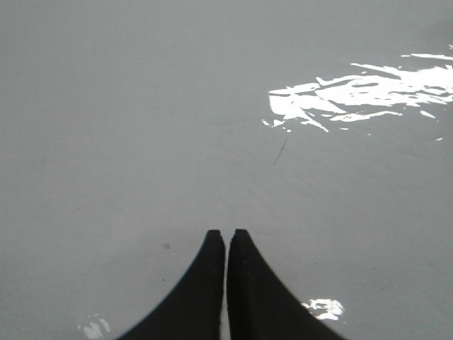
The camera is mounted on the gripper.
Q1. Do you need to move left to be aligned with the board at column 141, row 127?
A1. yes

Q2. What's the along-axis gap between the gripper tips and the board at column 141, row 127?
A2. 12.3 centimeters

